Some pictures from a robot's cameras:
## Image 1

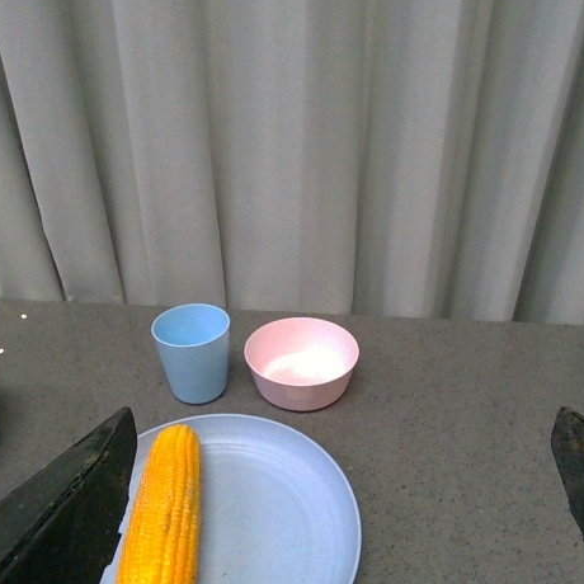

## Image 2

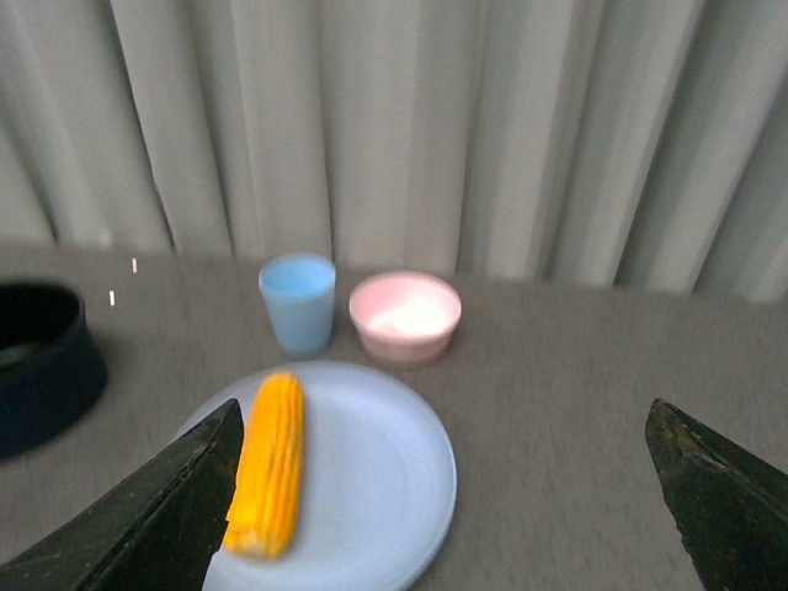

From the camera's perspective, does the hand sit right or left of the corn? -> right
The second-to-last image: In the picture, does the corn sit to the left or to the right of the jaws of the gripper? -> left
